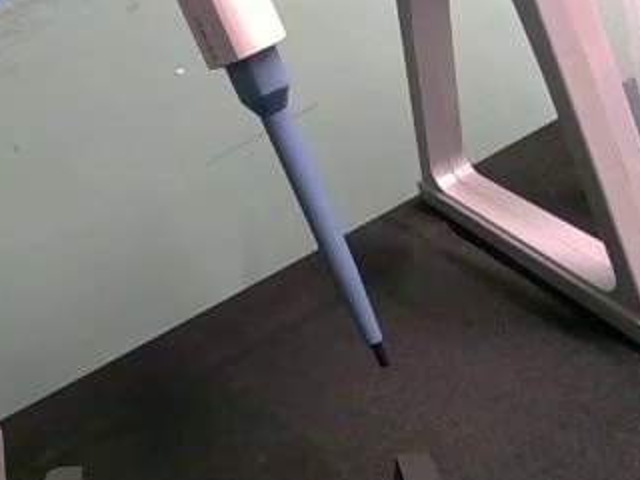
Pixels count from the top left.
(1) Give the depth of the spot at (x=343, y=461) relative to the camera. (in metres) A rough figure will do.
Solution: Depth: 0.31 m.
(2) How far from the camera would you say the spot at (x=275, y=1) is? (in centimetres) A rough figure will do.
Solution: Roughly 69 cm.
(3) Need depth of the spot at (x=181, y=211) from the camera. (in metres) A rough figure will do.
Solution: Looks like 0.71 m.
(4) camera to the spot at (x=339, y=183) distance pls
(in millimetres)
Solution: Somewhere near 779 mm.
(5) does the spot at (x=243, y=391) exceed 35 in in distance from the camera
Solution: no
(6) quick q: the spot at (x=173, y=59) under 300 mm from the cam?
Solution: no
